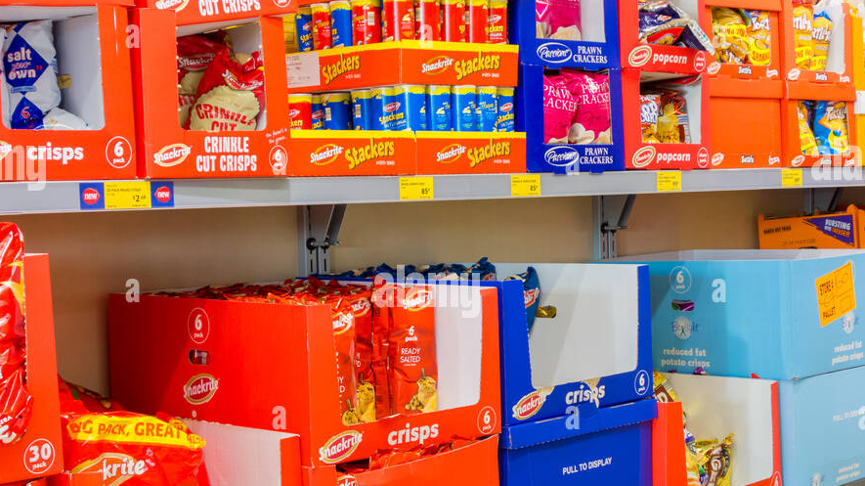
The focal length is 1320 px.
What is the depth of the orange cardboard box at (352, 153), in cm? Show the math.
Endpoints: (288, 153), (415, 153)
True size: about 27.3 cm
Size in the image = 415 - 288 = 127 px
Depth = focal length * true size / size in the image = 1320 * 27.3 / 127 = 283.7 cm
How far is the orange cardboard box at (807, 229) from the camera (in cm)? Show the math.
Endpoints: (758, 231), (856, 226)
True size: about 35.9 cm
Size in the image = sqrt((856 - 758)^2 + (231 - 226)^2) = 98 px
Depth = focal length * true size / size in the image = 1320 * 35.9 / 98 = 483.6 cm
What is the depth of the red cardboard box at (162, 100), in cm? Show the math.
Endpoints: (167, 9), (167, 178)
True size: about 31.9 cm
Size in the image = 178 - 9 = 169 px
Depth = focal length * true size / size in the image = 1320 * 31.9 / 169 = 249.2 cm
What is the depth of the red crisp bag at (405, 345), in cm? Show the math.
Endpoints: (402, 277), (407, 413)
True size: about 30.0 cm
Size in the image = sqrt((407 - 402)^2 + (413 - 277)^2) = 136 px
Depth = focal length * true size / size in the image = 1320 * 30.0 / 136 = 291.2 cm
